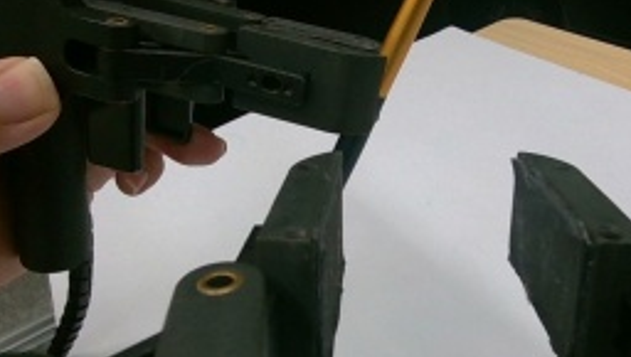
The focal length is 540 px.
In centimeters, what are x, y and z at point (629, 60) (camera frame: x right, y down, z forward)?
(33.4, -12.6, 52.9)

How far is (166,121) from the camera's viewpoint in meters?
0.19

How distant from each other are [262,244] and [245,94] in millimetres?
78

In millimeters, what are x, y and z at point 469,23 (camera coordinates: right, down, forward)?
(487, -490, 1627)

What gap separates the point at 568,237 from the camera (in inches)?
3.00

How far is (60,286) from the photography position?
0.43 m

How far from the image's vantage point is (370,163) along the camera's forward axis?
1.512ft

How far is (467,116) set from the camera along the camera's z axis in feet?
1.58

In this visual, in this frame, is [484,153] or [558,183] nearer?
[558,183]

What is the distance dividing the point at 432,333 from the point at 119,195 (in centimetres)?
33.2

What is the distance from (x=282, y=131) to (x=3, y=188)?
0.36 m

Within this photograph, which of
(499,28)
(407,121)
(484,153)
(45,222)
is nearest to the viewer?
(45,222)

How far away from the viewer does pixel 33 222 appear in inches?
7.72

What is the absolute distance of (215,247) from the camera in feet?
1.39

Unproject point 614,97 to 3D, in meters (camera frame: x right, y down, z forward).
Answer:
(0.270, -0.073, 0.451)

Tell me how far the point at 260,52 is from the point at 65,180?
0.09m

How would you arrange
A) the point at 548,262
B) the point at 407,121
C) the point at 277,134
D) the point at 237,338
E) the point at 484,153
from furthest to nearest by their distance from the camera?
the point at 277,134, the point at 407,121, the point at 484,153, the point at 548,262, the point at 237,338

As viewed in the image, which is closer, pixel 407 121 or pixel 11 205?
pixel 11 205

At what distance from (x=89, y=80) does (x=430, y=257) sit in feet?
0.88

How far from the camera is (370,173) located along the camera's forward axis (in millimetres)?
450

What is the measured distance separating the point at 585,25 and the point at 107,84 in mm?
1737

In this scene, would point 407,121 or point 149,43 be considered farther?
point 407,121

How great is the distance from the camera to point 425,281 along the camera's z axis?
1.124ft
